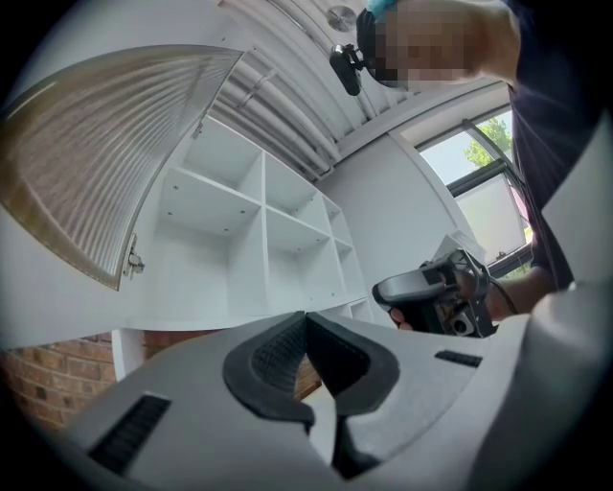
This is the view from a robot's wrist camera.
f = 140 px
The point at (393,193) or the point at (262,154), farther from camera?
the point at (393,193)
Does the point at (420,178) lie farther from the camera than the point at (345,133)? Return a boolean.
false
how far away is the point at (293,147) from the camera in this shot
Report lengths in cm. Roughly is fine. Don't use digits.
one hundred sixteen centimetres
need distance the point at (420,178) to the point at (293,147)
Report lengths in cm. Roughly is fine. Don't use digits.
one hundred fourteen centimetres
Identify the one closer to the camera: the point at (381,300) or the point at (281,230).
the point at (381,300)
